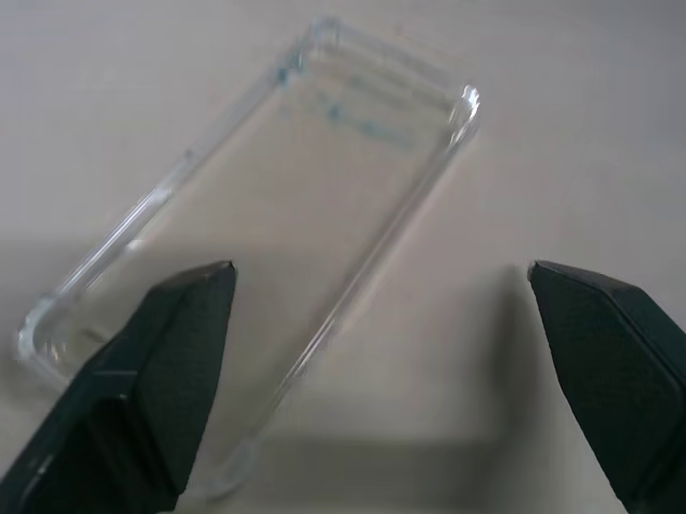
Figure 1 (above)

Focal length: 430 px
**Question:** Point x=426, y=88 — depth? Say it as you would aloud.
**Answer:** Thirteen centimetres.

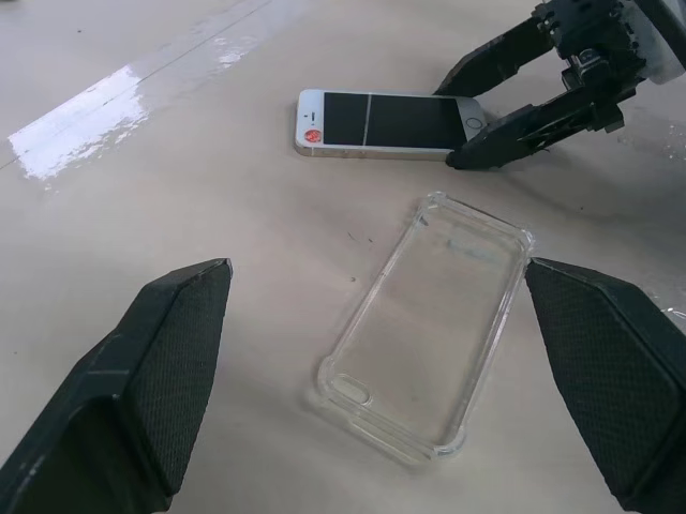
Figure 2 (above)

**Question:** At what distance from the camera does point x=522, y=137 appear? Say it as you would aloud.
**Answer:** Twenty-two centimetres.

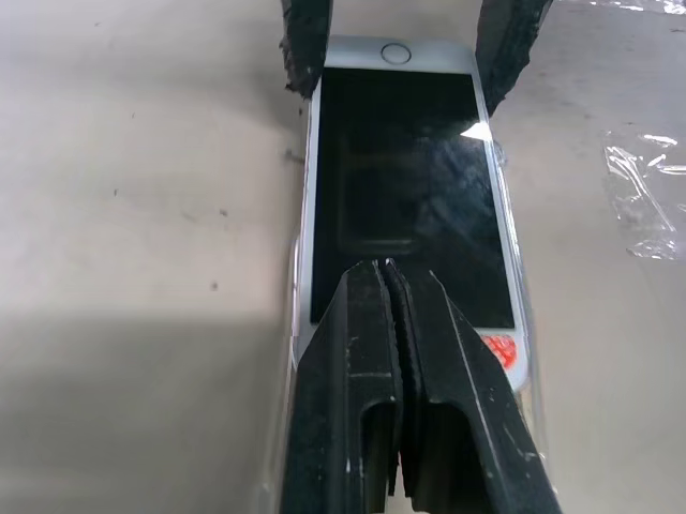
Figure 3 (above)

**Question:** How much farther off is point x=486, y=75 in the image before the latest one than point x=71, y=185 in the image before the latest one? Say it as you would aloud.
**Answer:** Four centimetres.

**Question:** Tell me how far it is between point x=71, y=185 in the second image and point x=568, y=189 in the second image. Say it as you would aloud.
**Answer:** Twenty-seven centimetres.

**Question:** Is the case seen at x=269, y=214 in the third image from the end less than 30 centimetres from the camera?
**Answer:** Yes.

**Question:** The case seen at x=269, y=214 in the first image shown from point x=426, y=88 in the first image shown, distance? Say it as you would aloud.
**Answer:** Six centimetres.

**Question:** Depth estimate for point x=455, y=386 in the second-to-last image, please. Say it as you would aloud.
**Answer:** Seventeen centimetres.

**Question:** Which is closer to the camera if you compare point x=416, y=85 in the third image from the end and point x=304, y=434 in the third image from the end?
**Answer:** Point x=304, y=434 in the third image from the end.

